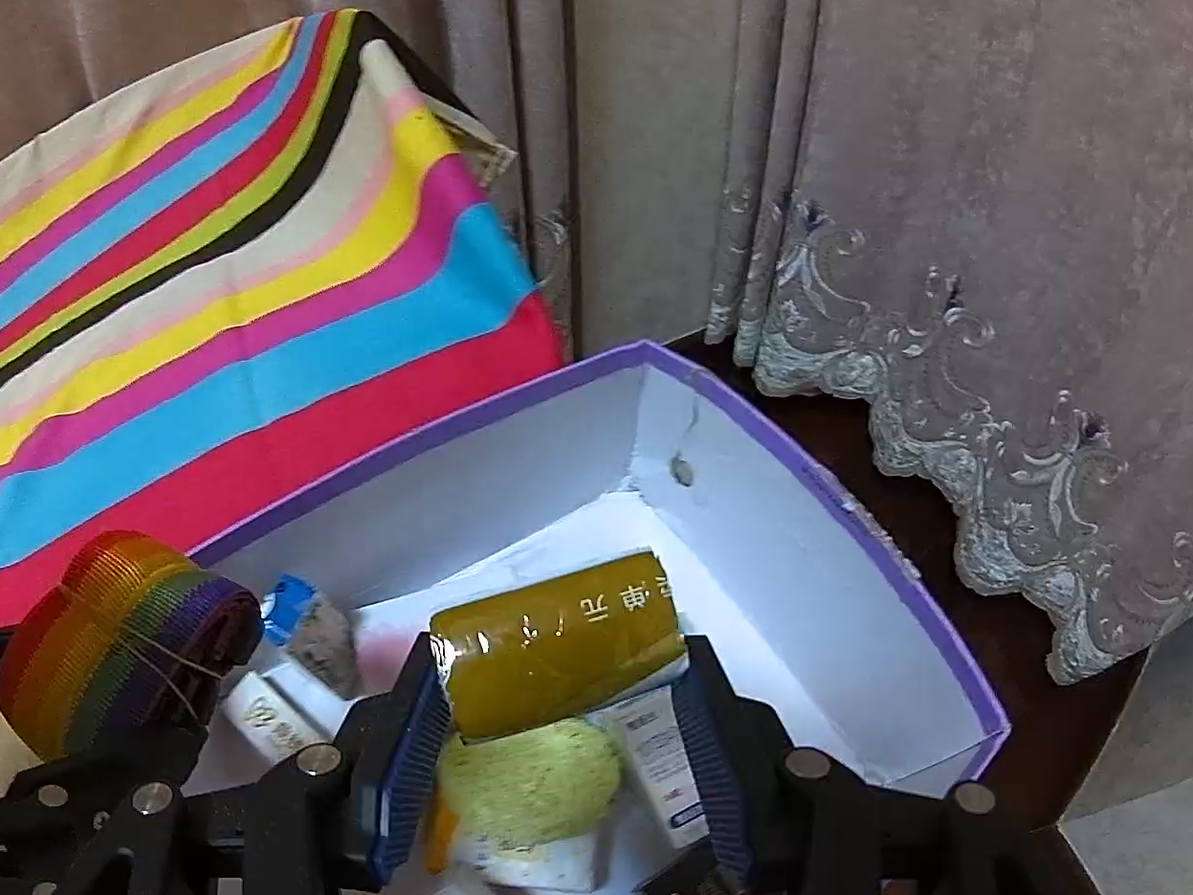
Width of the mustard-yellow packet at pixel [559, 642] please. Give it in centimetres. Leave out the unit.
2.5
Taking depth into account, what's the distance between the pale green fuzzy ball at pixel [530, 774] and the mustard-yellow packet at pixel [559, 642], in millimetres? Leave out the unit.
153
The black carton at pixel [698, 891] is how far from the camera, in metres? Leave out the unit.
0.196
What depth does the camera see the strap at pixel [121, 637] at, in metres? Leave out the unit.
0.114
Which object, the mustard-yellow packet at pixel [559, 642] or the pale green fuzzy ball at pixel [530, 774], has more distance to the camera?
pale green fuzzy ball
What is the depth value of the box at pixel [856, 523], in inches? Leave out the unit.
8.5
